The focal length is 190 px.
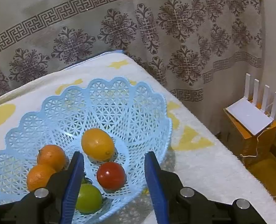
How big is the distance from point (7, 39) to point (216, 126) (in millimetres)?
989

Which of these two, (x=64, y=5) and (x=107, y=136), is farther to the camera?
(x=64, y=5)

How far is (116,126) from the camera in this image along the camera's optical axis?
0.254 m

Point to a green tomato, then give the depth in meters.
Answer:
[88,198], 0.146 meters

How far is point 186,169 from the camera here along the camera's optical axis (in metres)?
0.186

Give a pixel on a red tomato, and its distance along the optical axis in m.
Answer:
(111, 175), 0.174 m

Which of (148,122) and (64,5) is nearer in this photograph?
(148,122)

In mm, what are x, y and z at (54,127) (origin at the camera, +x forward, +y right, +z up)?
(261, -123, -23)

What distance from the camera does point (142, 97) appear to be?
9.00 inches

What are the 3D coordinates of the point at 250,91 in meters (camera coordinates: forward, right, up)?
(0.854, 0.585, 0.103)

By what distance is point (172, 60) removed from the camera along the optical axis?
2.027ft

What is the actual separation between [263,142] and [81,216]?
2.949 feet

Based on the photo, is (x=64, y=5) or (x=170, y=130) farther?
(x=64, y=5)

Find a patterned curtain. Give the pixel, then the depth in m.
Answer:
(83,15), 0.494 m

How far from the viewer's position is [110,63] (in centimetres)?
43.3

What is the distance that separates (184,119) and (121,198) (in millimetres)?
132

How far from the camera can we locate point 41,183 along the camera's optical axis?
162 mm

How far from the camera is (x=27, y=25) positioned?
0.447 metres

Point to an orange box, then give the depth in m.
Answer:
(249,145), 0.754 m

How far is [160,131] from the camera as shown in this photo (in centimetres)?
18.2

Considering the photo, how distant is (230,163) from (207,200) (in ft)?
0.419
